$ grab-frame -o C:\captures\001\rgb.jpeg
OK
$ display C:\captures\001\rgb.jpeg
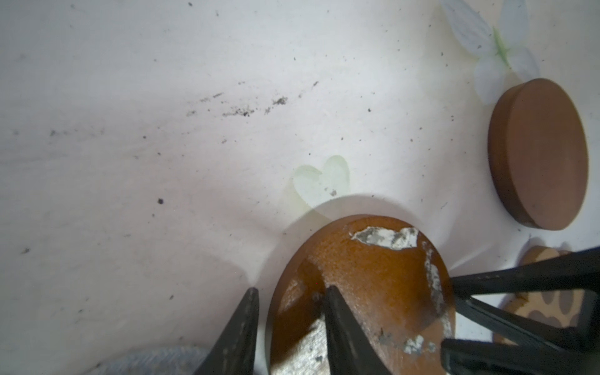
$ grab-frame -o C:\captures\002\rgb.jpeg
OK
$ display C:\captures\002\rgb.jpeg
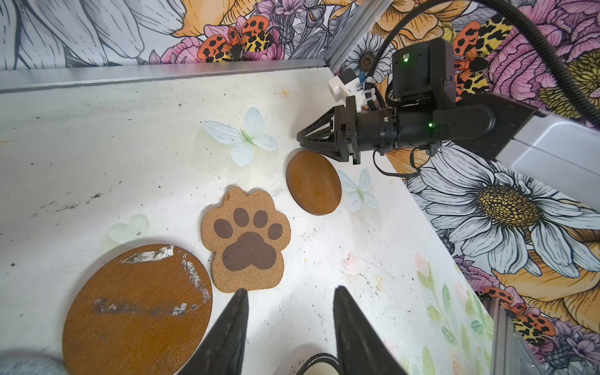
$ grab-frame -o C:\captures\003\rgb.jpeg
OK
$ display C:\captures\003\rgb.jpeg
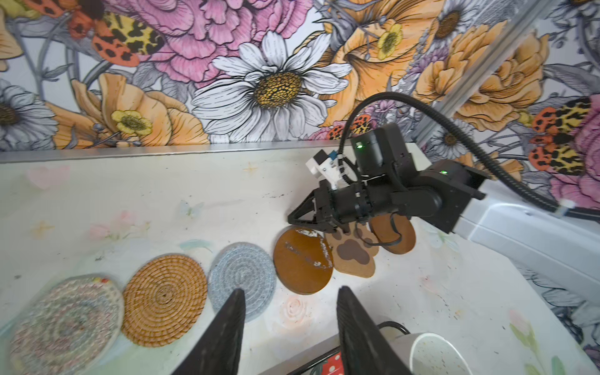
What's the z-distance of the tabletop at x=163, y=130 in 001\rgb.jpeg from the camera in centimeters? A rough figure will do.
roughly 9 centimeters

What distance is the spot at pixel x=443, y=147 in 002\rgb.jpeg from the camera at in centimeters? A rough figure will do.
roughly 51 centimeters

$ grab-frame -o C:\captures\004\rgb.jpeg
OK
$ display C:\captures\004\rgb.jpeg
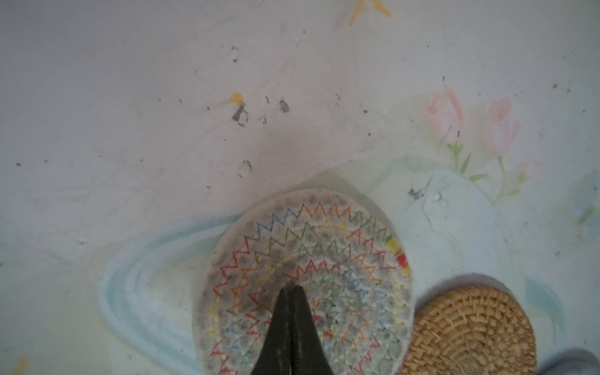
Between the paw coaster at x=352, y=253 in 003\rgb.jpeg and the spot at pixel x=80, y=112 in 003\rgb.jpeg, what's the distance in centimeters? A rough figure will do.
roughly 54 centimeters

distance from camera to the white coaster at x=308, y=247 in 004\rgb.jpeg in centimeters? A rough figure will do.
roughly 10 centimeters

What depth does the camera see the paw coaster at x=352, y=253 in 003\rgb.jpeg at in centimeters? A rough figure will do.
roughly 41 centimeters

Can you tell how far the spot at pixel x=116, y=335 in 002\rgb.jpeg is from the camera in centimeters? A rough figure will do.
roughly 18 centimeters

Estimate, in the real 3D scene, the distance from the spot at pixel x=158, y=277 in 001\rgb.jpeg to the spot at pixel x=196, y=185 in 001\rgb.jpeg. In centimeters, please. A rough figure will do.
roughly 4 centimeters

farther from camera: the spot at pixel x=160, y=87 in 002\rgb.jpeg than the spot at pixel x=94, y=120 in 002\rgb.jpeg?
yes

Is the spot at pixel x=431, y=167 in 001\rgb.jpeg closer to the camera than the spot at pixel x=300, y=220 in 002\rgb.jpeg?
yes

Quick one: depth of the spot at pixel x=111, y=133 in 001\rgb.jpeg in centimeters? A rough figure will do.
roughly 8 centimeters

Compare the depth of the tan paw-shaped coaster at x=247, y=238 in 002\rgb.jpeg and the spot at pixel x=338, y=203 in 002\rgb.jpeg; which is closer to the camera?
the tan paw-shaped coaster at x=247, y=238 in 002\rgb.jpeg

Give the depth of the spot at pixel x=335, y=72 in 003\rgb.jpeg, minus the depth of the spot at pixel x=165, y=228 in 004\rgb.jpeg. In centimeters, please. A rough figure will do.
38 centimeters

